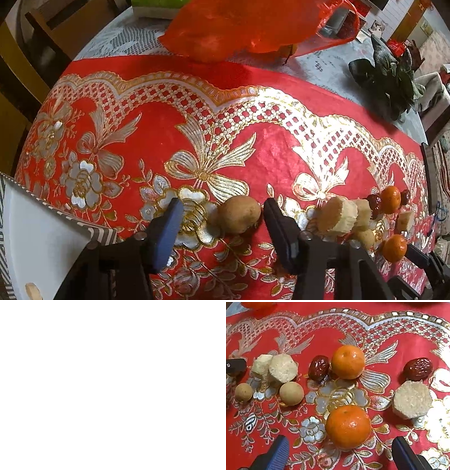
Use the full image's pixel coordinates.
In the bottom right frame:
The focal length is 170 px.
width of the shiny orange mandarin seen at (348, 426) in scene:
34 mm
